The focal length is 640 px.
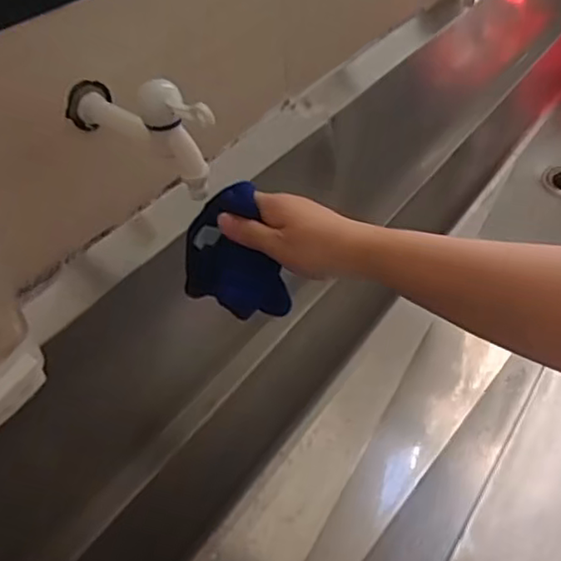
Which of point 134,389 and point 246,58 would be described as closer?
point 246,58

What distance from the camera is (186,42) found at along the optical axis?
617 mm

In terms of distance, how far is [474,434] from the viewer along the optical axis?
2.919 feet

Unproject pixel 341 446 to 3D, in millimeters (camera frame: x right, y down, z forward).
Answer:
(93, 240, 946)

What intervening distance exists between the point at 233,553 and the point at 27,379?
0.480 meters

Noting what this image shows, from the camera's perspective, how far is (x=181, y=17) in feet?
1.968

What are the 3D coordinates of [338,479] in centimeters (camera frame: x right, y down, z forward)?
(8.6, 27.8, 91.8)

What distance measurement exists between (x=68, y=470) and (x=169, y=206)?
31.6 centimetres

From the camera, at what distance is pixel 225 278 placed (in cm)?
57.7

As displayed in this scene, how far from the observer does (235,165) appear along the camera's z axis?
725mm

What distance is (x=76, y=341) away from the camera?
2.473 ft

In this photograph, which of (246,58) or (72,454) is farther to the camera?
(72,454)

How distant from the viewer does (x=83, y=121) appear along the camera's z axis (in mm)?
534

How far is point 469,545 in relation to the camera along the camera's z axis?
2.024 ft

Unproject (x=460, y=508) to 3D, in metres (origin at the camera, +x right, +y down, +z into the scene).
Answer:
(0.240, 0.299, 0.838)

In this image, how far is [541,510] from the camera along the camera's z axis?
0.630 meters

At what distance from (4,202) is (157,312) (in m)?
0.268

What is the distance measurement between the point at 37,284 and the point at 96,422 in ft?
0.830

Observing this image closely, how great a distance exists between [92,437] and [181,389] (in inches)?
4.19

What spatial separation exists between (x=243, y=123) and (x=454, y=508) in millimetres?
563
